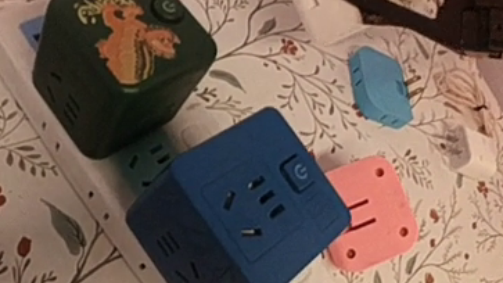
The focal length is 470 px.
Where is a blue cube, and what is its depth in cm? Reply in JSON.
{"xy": [244, 208], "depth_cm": 16.5}
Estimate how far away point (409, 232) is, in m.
0.266
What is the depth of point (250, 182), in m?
0.170
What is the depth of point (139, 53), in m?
0.173
